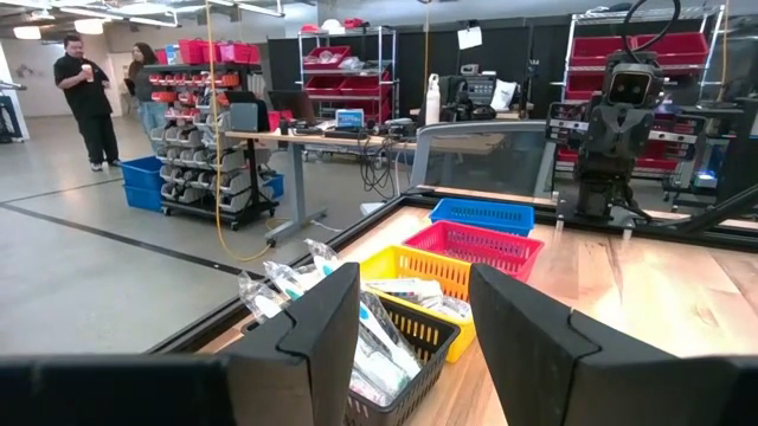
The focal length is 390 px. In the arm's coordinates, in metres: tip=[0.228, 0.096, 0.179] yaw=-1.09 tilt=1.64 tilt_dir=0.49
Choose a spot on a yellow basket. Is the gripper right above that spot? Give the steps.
Yellow basket: at (398, 262)
Going straight down, the gripper lands: below the image
Offset right in the image ≈ 0.010 m
Offset up in the image ≈ 0.350 m
Image right, in the arm's axes = (cos(yaw), sin(yaw)) = (cos(-1.09), sin(-1.09)) = (0.462, -0.887)
Image up, in the arm's axes = (-sin(yaw), cos(yaw)) = (0.887, 0.462)
Move = offset right × image right + offset up × image up = 0.010 × (0.462, -0.887) + 0.350 × (0.887, 0.462) = (0.315, 0.153) m
New position = tip + move = (0.228, 0.096) + (0.315, 0.153) = (0.543, 0.249) m
Length of the move = √(0.315² + 0.153²) = 0.350 m
Lined up (within 0.02 m)? 0.350 ≥ 0.02, so no
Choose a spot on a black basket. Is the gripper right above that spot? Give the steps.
Black basket: at (430, 333)
Going straight down, the gripper lands: below the image
Offset right in the image ≈ 0.034 m
Offset up in the image ≈ 0.197 m
Image right, in the arm's axes = (cos(yaw), sin(yaw)) = (cos(-1.09), sin(-1.09)) = (0.462, -0.887)
Image up, in the arm's axes = (-sin(yaw), cos(yaw)) = (0.887, 0.462)
Move = offset right × image right + offset up × image up = 0.034 × (0.462, -0.887) + 0.197 × (0.887, 0.462) = (0.190, 0.061) m
New position = tip + move = (0.228, 0.096) + (0.190, 0.061) = (0.418, 0.157) m
Length of the move = √(0.190² + 0.061²) = 0.200 m
Lined up (within 0.02 m)? 0.200 ≥ 0.02, so no
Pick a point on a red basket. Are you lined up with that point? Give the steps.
Red basket: at (471, 244)
Going straight down, the gripper lands: below the image
Offset right in the image ≈ 0.116 m
Offset up in the image ≈ 0.413 m
Image right, in the arm's axes = (cos(yaw), sin(yaw)) = (cos(-1.09), sin(-1.09)) = (0.462, -0.887)
Image up, in the arm's axes = (-sin(yaw), cos(yaw)) = (0.887, 0.462)
Move = offset right × image right + offset up × image up = 0.116 × (0.462, -0.887) + 0.413 × (0.887, 0.462) = (0.420, 0.088) m
New position = tip + move = (0.228, 0.096) + (0.420, 0.088) = (0.648, 0.184) m
Length of the move = √(0.420² + 0.088²) = 0.429 m
Lined up (within 0.02 m)? 0.429 ≥ 0.02, so no
